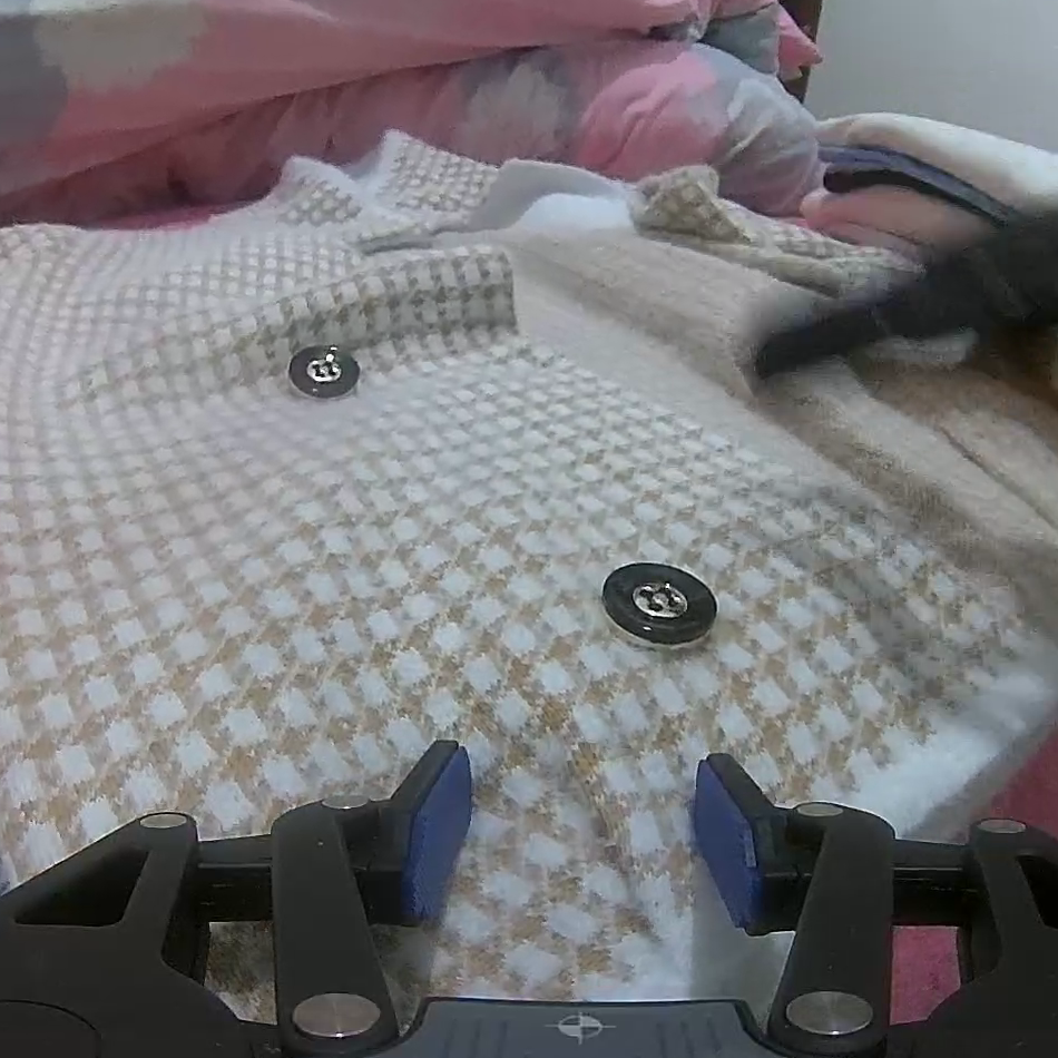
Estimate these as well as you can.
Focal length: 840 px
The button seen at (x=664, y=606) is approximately 2.6 cm in width.
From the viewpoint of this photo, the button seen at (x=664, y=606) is 19.0 cm away.
